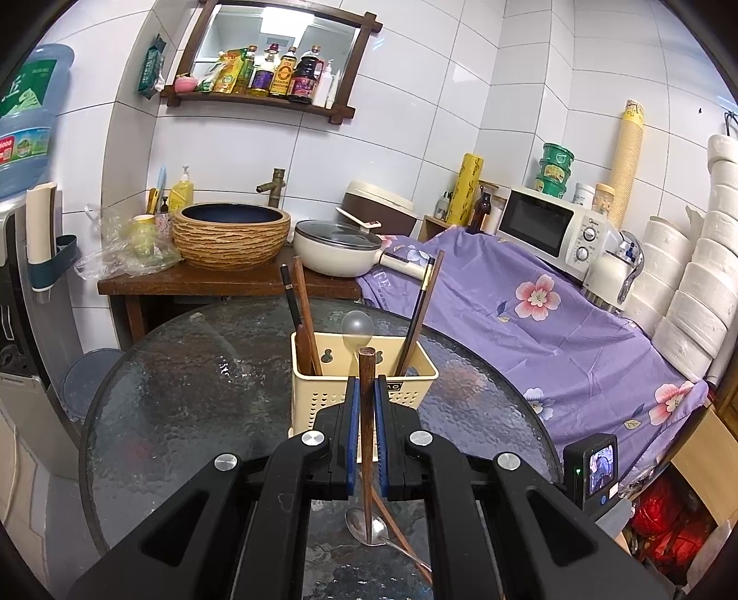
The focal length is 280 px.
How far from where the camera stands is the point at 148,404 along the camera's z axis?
298mm

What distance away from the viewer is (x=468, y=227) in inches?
44.10

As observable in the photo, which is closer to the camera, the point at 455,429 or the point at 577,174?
the point at 455,429

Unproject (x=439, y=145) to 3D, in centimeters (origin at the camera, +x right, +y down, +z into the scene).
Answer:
(34.4, -80.3, 117.9)

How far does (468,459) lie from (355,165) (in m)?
1.223

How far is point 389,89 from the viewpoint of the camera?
3.119 feet

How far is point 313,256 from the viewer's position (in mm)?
803

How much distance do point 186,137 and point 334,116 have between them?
0.582m

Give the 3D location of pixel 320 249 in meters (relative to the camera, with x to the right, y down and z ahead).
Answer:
(-0.135, -0.174, 0.780)

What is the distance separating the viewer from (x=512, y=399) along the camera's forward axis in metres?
0.515

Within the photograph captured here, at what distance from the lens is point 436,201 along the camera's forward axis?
1338 millimetres

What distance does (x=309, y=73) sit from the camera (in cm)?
72.3

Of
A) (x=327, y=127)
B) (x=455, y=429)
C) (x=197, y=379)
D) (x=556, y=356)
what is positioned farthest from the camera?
(x=327, y=127)

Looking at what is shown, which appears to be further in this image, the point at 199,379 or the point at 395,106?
the point at 395,106

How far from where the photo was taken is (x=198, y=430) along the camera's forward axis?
11.76 inches

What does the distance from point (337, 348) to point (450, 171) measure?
4.282 ft

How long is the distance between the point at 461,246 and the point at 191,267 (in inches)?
38.77

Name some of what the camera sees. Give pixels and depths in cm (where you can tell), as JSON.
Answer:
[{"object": "clear spoon", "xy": [358, 326]}, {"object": "metal spoon", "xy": [379, 531], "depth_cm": 24.1}, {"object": "white pan", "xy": [337, 249], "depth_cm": 77.8}, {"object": "purple floral cloth", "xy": [531, 314], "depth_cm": 80.0}, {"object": "brown wooden chopstick", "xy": [368, 416]}, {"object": "cream plastic utensil holder", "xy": [326, 391], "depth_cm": 24.5}]
